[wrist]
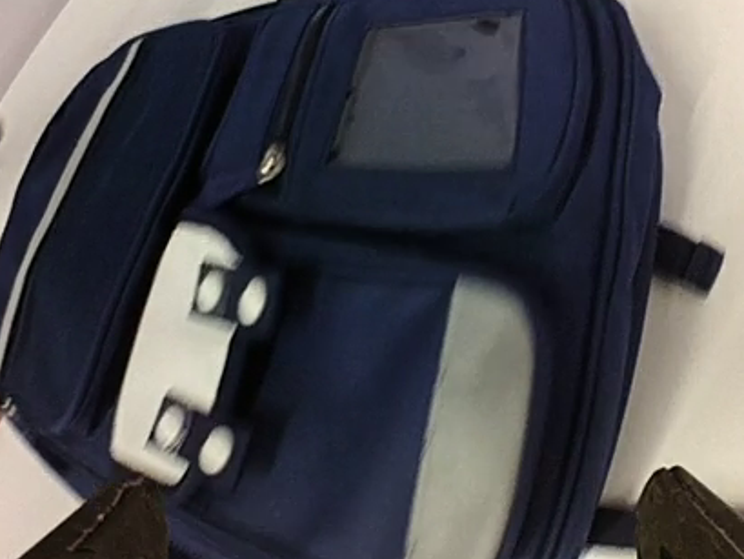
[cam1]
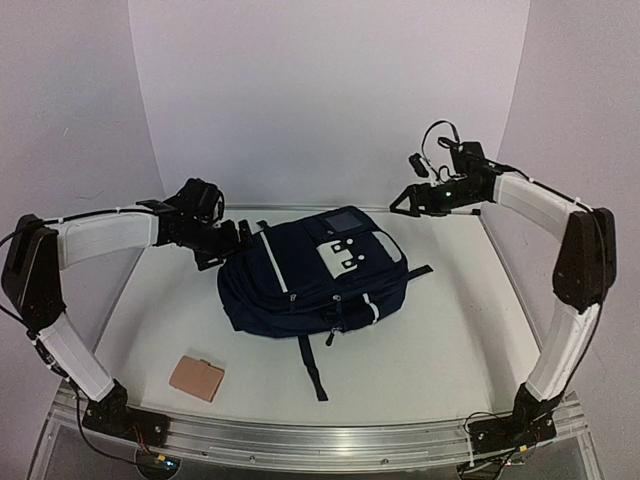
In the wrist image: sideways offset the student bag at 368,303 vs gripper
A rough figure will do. Should be 16 millimetres to the left.
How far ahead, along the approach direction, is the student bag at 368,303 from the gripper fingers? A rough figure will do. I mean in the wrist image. I'd say 125 millimetres.
